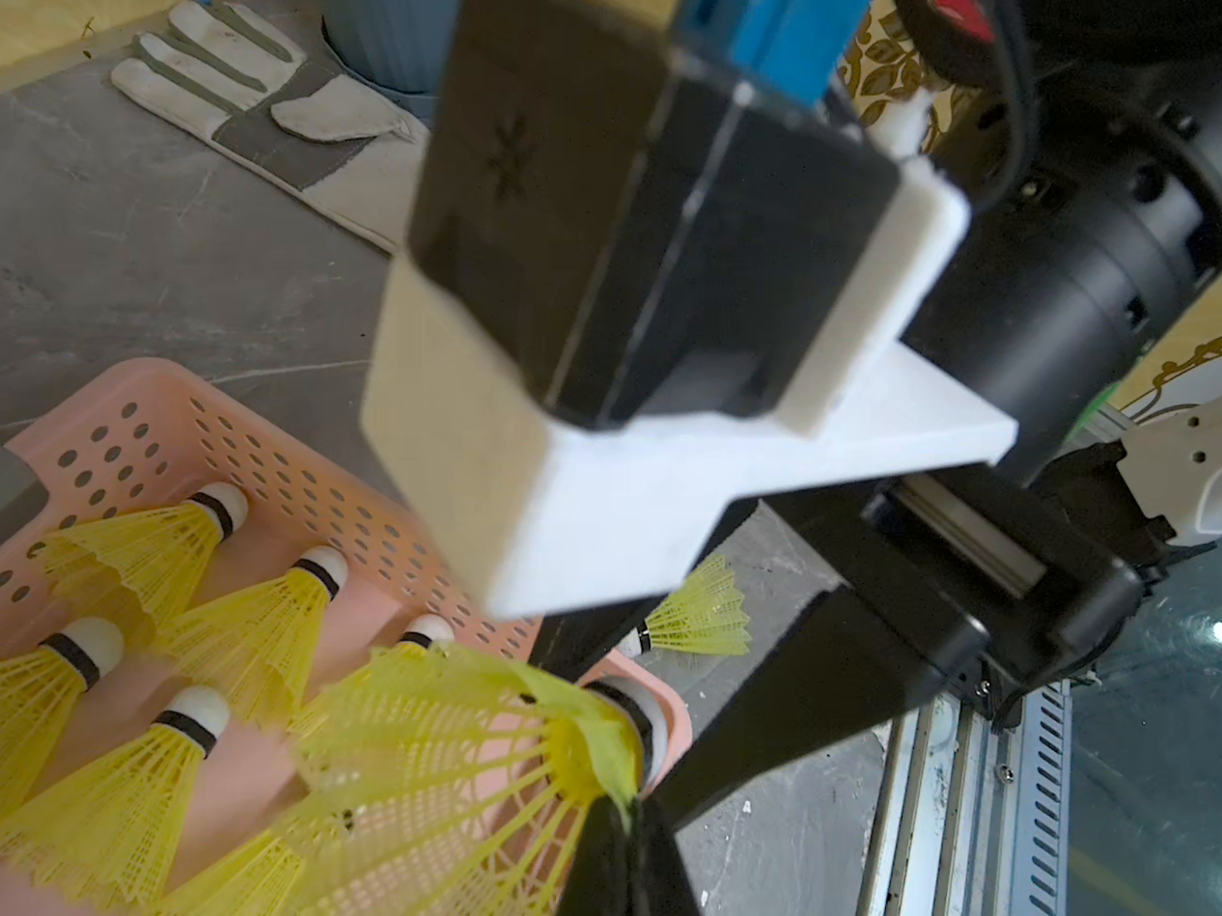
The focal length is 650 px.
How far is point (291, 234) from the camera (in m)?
0.445
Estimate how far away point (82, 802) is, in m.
0.235
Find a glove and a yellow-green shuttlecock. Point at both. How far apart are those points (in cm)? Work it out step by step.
Glove: pixel (227, 76), depth ≈ 48.5 cm
Yellow-green shuttlecock: pixel (124, 567), depth ≈ 26.8 cm
Gap across the image ≈ 32.6 cm
Depth gap = 48.5 - 26.8 = 21.7 cm
Distance = √(gap across the image² + depth gap²) = √(32.6² + 21.7²) = 39.2 cm
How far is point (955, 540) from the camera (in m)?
0.100
